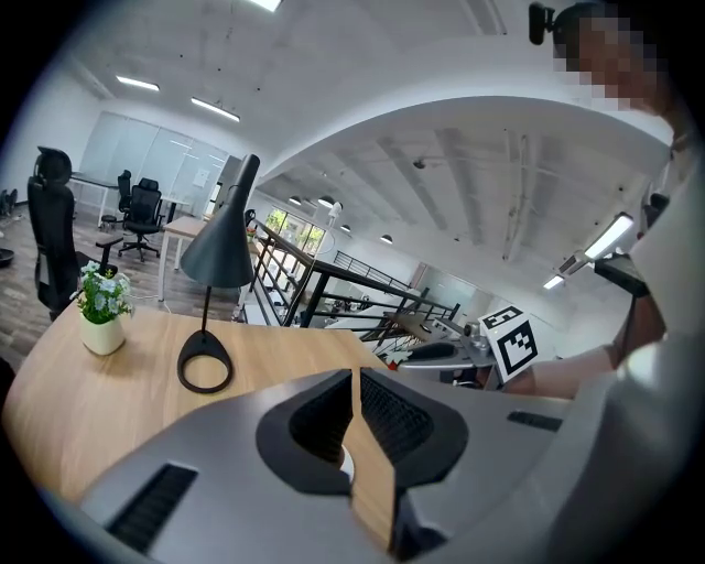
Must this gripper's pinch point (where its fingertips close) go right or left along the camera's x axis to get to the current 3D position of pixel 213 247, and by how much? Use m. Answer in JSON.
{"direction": "left", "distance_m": 0.247}

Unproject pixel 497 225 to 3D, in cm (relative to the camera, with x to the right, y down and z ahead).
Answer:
(350.9, -144.1, 323.5)

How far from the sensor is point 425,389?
0.072 metres

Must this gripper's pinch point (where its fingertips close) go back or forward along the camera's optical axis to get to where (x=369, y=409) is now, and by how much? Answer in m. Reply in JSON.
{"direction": "back", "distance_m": 0.021}

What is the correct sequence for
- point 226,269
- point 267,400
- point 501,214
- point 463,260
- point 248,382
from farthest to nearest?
point 463,260 > point 501,214 > point 248,382 > point 226,269 > point 267,400

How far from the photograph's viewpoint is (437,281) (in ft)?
19.563

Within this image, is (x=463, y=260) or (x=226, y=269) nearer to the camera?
(x=226, y=269)

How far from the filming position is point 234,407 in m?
0.055

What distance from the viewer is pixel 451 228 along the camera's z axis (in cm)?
491.0

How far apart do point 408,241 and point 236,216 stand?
6447 millimetres

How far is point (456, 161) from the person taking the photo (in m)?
2.275

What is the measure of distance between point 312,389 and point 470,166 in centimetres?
360.7

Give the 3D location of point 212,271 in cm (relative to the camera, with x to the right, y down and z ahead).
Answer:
(-22.8, -1.9, 21.7)

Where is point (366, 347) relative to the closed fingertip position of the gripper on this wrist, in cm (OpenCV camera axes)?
(5.1, 28.5, 73.0)

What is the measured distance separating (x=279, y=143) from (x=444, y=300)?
741.8 cm

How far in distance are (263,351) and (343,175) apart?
17.470ft

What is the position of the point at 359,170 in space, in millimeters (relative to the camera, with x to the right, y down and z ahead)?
(123, -3069, 3977)

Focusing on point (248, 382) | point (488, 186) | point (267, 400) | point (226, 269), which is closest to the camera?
point (267, 400)

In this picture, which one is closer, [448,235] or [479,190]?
[479,190]

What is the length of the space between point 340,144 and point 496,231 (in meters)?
4.421

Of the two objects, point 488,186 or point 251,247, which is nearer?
point 251,247

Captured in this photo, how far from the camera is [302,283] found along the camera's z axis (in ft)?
3.704

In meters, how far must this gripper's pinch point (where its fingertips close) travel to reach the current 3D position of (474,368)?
0.160

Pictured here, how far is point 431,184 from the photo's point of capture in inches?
133.07

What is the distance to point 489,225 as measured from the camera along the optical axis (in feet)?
11.303

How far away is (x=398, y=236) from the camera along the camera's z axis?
6311 mm

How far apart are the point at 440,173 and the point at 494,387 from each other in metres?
3.943
